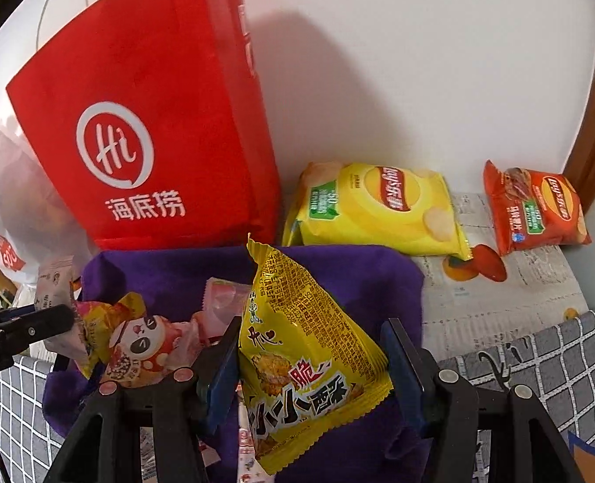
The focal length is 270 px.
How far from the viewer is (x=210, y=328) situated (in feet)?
0.696

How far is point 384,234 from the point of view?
0.779ft

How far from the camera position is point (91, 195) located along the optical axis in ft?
0.680

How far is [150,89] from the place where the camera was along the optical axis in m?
0.135

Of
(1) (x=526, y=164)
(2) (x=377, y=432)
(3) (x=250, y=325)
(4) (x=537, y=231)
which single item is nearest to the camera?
(3) (x=250, y=325)

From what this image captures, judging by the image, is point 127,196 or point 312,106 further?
point 312,106

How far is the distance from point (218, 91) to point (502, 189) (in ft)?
1.038

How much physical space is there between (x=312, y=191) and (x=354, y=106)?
0.108 meters

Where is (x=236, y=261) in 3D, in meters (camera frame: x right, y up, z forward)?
(-0.055, -0.018, 0.242)

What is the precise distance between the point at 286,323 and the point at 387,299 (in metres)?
0.139

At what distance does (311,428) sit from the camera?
84mm

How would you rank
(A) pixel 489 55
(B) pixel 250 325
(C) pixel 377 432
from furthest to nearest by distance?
(A) pixel 489 55 > (C) pixel 377 432 > (B) pixel 250 325

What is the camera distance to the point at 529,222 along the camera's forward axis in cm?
22.8

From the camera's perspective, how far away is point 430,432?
0.186ft

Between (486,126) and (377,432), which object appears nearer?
(377,432)

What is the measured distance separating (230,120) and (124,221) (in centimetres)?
16.4

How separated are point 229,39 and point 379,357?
0.637 ft

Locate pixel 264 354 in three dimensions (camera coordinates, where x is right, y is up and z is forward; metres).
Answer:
(-0.012, -0.040, 0.091)

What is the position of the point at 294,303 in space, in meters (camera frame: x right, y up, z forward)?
(-0.001, -0.022, 0.095)

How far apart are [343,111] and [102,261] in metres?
0.319

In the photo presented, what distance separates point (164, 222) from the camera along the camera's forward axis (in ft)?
0.754

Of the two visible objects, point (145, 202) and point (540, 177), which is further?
point (540, 177)

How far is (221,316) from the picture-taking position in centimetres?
21.5
